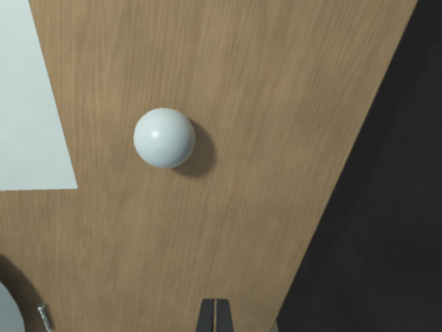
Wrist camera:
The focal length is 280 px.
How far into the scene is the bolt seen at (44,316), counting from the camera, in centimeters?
roughly 28.8 cm
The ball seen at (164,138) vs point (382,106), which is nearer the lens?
the ball seen at (164,138)
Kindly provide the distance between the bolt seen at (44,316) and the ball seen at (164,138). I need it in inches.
roughly 10.1 in
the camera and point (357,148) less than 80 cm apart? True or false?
true
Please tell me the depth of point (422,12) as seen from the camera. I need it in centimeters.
roughly 32.4 cm
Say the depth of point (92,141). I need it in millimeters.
roughly 218 mm
